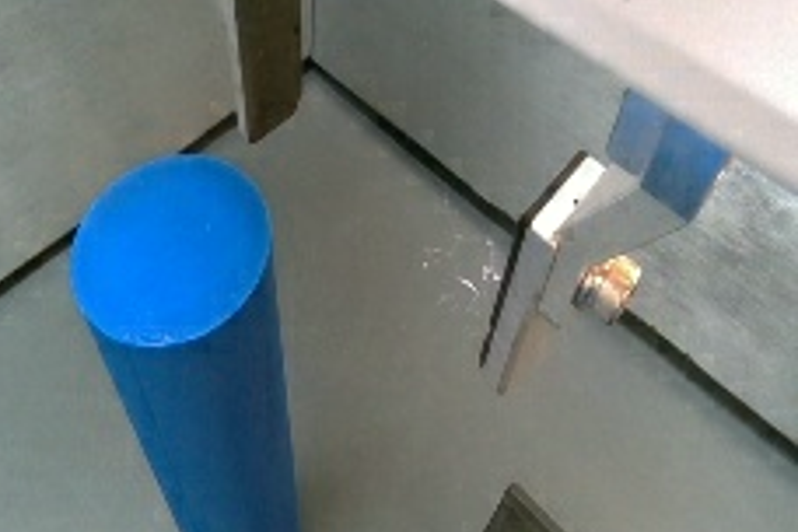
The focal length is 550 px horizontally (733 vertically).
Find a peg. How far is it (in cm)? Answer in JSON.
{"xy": [204, 386], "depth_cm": 11.9}
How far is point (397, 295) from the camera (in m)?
0.301
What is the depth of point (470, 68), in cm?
32.5
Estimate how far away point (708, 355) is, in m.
0.267
